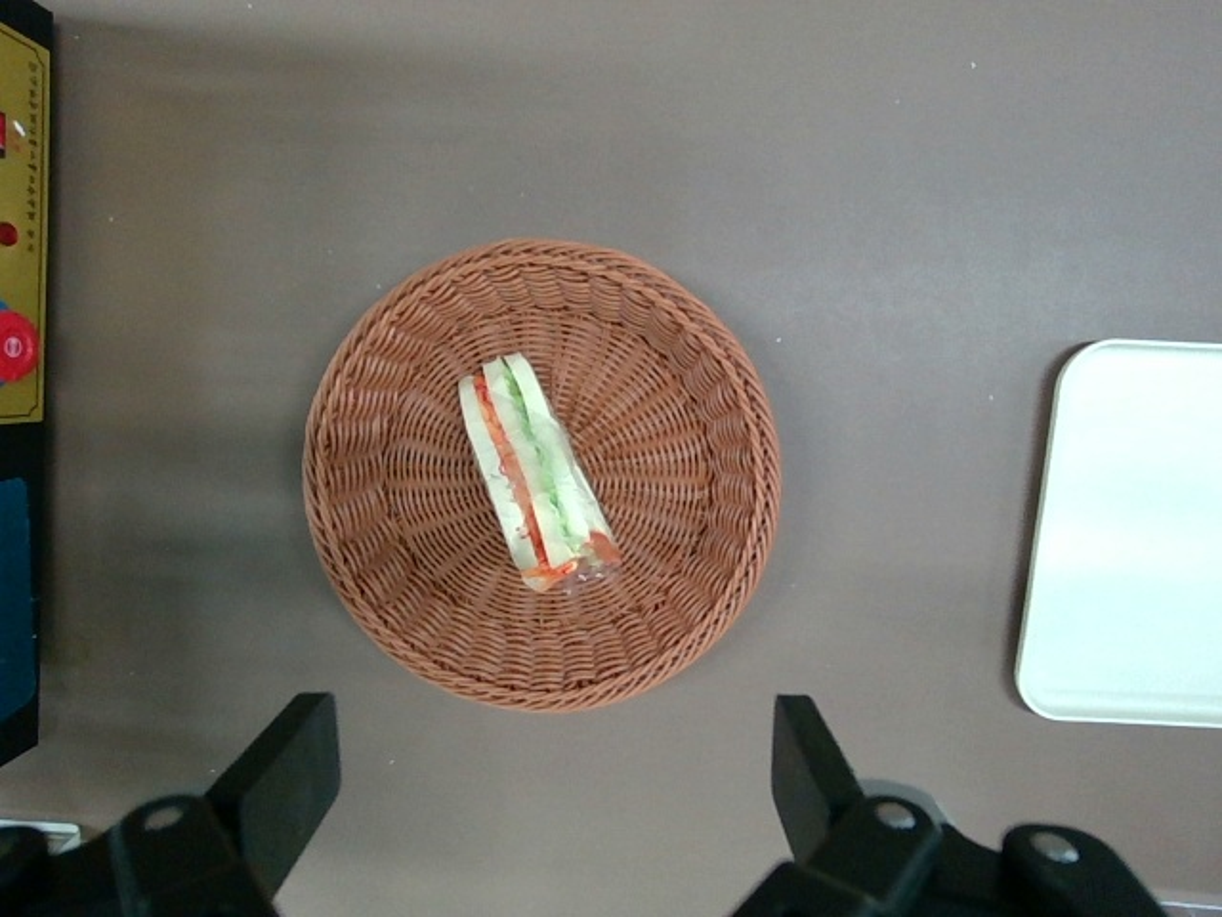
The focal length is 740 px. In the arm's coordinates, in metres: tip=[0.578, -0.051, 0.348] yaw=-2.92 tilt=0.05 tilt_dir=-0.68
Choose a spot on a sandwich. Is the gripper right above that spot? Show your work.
Sandwich: pixel (531, 480)
Spot straight below the gripper: (609, 484)
Gap right in the picture ≈ -0.040 m
Gap up in the picture ≈ 0.015 m
Picture right, in the arm's axes = (cos(yaw), sin(yaw)) = (cos(-2.92), sin(-2.92)) = (-0.976, -0.220)
Picture up, in the arm's axes = (-sin(yaw), cos(yaw)) = (0.220, -0.976)
Move = gap right × picture right + gap up × picture up = -0.040 × (-0.976, -0.220) + 0.015 × (0.220, -0.976) = (0.042, -0.006) m
New position = tip + move = (0.578, -0.051) + (0.042, -0.006) = (0.620, -0.057) m
Length of the move = √(0.042² + (-0.006)²) = 0.042 m
Lined up (within 0.02 m)? 0.042 ≥ 0.02, so no
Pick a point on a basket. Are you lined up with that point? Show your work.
Basket: pixel (669, 365)
Spot straight below the gripper: (609, 484)
Gap right in the picture ≈ 0.039 m
Gap up in the picture ≈ 0.077 m
Picture right, in the arm's axes = (cos(yaw), sin(yaw)) = (cos(-2.92), sin(-2.92)) = (-0.976, -0.220)
Picture up, in the arm's axes = (-sin(yaw), cos(yaw)) = (0.220, -0.976)
Move = gap right × picture right + gap up × picture up = 0.039 × (-0.976, -0.220) + 0.077 × (0.220, -0.976) = (-0.021, -0.084) m
New position = tip + move = (0.578, -0.051) + (-0.021, -0.084) = (0.557, -0.135) m
Length of the move = √((-0.021)² + (-0.084)²) = 0.087 m
Lined up (within 0.02 m)? 0.087 ≥ 0.02, so no
